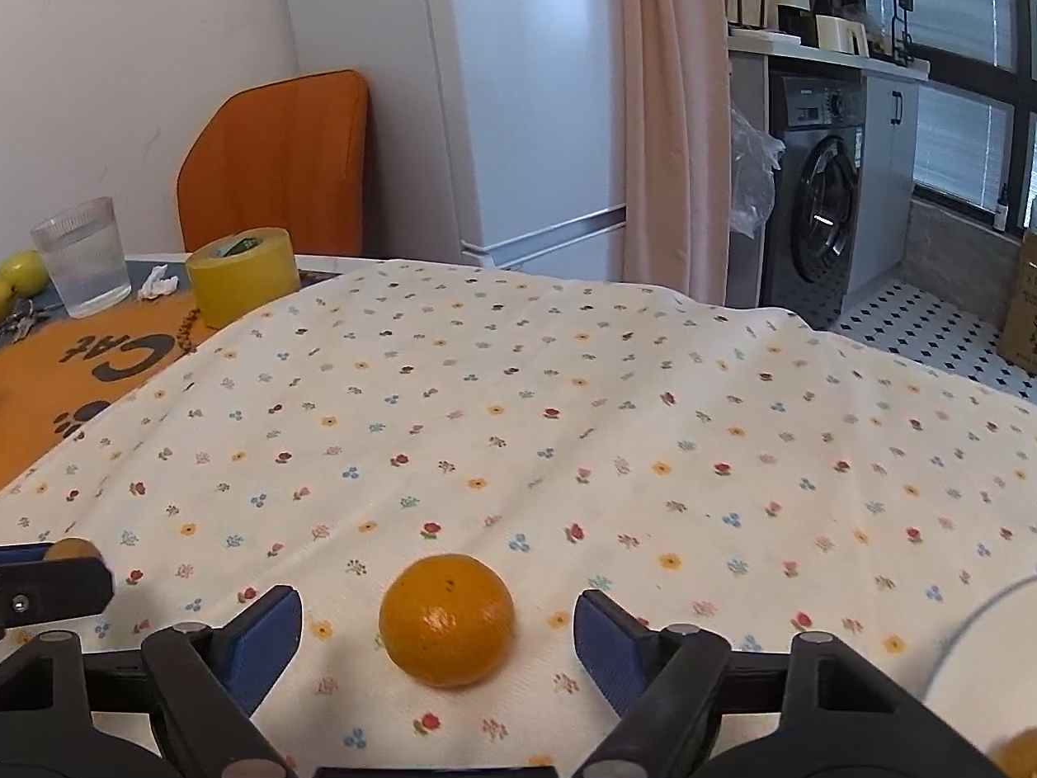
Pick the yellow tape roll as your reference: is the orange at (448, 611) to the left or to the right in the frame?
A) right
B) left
A
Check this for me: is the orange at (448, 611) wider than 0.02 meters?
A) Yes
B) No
A
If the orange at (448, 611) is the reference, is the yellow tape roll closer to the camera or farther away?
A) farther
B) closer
A
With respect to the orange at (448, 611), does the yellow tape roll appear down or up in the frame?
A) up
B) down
A
